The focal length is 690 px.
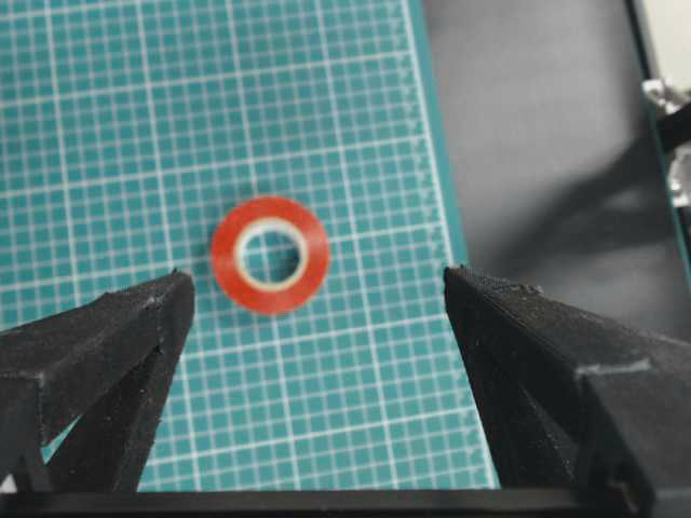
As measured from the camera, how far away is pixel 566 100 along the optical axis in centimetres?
39.1

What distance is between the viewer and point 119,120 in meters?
0.369

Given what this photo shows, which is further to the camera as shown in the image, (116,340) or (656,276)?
(656,276)

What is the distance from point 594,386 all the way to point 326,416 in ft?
0.916

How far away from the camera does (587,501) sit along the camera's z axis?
7.3 centimetres

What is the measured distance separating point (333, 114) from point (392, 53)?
1.96 inches

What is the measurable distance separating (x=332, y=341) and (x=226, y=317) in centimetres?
5.6

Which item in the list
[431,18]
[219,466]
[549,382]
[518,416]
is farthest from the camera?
[431,18]

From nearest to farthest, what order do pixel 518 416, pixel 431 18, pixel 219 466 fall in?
pixel 518 416
pixel 219 466
pixel 431 18

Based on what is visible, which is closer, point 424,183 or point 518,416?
point 518,416

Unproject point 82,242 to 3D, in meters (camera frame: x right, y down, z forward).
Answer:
(-0.131, -0.007, 0.358)

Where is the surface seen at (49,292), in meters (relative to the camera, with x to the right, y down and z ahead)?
(-0.146, 0.020, 0.353)

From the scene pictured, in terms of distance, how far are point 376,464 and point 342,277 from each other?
0.319 feet

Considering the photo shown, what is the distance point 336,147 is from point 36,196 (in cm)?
16.1

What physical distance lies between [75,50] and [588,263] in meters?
0.305

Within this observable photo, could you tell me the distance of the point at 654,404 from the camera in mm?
79

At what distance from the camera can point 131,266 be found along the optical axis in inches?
14.09

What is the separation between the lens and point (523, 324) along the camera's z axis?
0.108 m

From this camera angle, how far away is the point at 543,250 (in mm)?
377

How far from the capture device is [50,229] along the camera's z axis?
0.358m

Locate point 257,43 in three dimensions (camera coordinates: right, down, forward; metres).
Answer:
(-0.042, -0.117, 0.381)

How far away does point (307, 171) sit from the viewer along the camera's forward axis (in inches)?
14.61

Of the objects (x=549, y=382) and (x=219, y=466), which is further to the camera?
(x=219, y=466)
